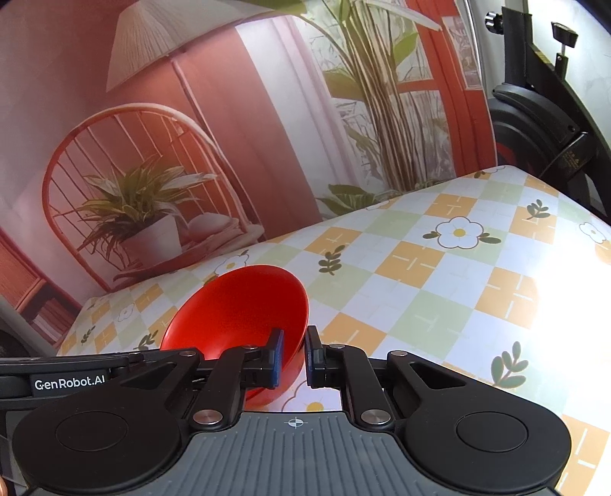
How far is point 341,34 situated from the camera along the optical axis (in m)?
0.33

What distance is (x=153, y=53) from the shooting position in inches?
12.14

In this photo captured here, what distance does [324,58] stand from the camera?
0.36m

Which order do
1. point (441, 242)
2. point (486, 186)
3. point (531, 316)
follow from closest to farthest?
point (531, 316) → point (441, 242) → point (486, 186)

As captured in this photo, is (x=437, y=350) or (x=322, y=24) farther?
(x=322, y=24)

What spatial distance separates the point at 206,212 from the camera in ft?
1.71

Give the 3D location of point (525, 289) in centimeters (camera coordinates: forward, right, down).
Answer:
(19.2, 20.9, 2.1)

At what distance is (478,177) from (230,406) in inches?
16.81

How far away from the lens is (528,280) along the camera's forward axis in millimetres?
196

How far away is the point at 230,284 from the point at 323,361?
11.8 cm

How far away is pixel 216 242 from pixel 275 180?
0.17 metres

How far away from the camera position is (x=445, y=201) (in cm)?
32.9

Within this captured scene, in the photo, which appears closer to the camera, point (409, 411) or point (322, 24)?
point (409, 411)

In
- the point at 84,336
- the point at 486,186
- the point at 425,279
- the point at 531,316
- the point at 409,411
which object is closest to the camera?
the point at 409,411

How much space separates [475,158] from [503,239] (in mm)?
309

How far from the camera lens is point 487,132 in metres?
0.41

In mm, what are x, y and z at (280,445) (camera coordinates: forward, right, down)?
(49, -2, 36)

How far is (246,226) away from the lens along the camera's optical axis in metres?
0.55

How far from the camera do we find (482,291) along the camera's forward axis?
0.705 feet

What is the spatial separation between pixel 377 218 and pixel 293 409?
10.07 inches

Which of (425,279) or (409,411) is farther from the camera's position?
(425,279)

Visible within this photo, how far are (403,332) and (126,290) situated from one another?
52.9cm

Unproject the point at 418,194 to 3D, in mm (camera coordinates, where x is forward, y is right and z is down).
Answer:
(367, 179, -102)
